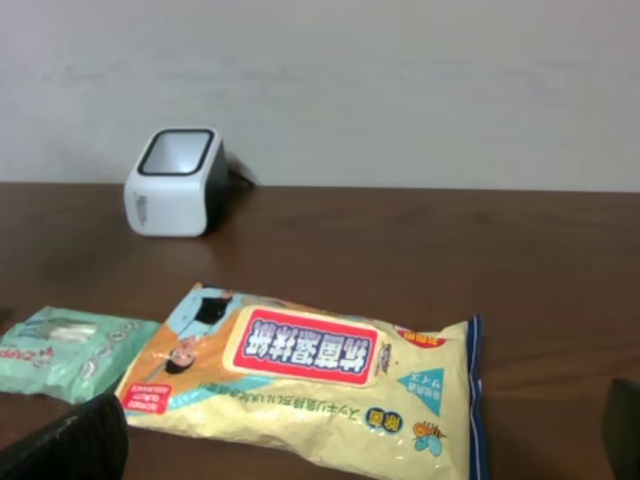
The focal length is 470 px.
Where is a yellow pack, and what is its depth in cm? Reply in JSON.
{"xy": [262, 370], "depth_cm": 27.1}
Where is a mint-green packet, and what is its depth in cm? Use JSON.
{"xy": [62, 354], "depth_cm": 30.4}
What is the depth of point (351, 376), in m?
0.262
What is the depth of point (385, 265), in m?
0.442
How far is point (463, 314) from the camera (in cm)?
37.7
